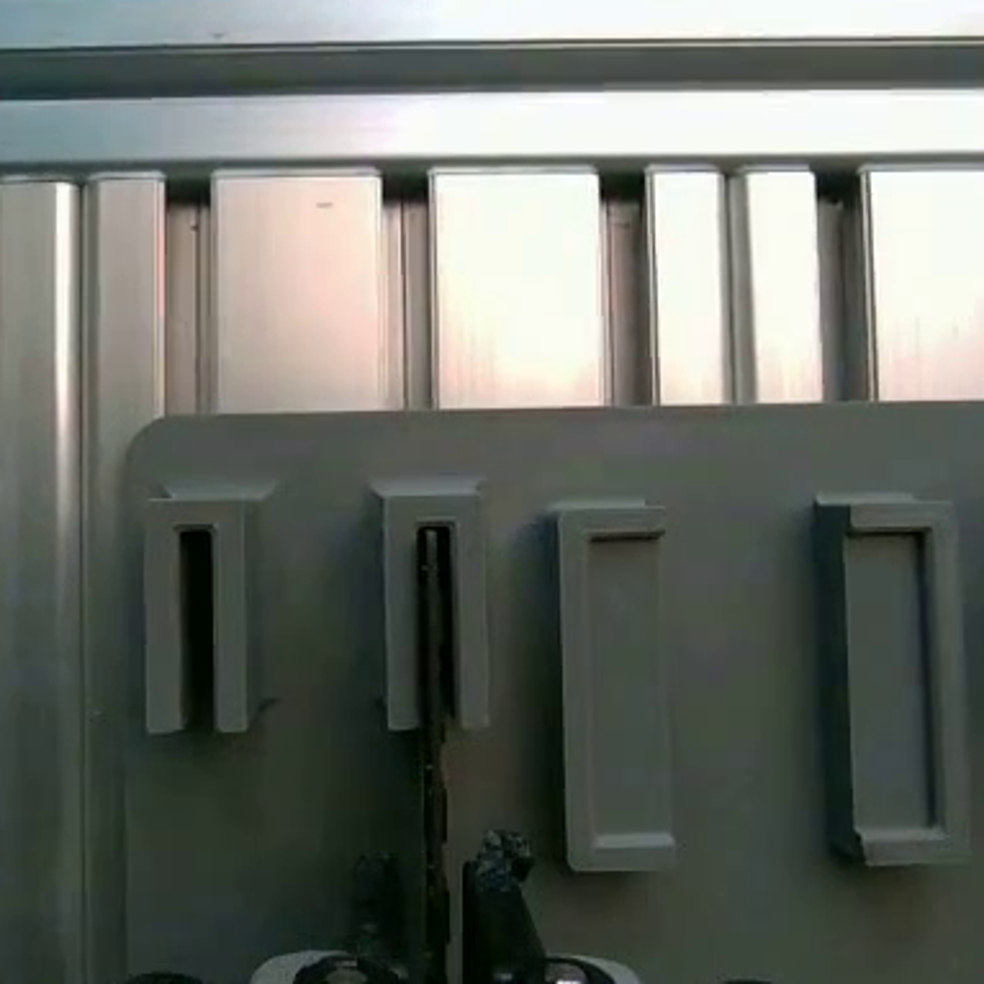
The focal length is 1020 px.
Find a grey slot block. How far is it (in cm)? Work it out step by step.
Location: (890, 599)
Endpoints: (886, 497), (900, 864)
Apparent size = √((900 - 886)² + (864 - 497)²) = 367 px
Real size ≈ 5.9 cm
Depth = focal length · real size / apparent size = 1020 · 5.9 / 367 = 16.4 cm
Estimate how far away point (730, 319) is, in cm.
18.4
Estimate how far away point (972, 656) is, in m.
0.175
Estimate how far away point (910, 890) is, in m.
0.173
